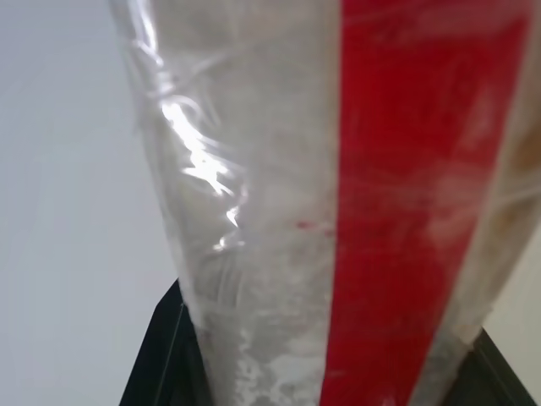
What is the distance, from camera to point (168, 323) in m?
0.069

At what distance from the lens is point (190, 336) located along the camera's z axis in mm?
69

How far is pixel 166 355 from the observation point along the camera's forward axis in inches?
2.51

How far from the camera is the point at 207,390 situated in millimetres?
69

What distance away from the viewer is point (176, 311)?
0.071m

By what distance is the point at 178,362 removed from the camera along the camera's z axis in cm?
6.5

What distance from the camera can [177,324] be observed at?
0.228 feet
